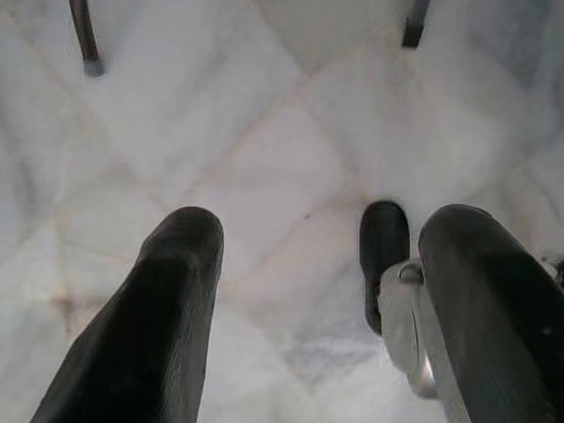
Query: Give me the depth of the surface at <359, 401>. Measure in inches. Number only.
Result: 24.8
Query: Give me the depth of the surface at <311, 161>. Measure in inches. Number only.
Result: 24.1
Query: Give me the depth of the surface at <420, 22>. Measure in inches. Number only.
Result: 21.7
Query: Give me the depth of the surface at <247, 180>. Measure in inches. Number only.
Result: 24.4
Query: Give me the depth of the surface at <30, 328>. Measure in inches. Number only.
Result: 25.9
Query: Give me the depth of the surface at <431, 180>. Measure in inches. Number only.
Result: 23.8
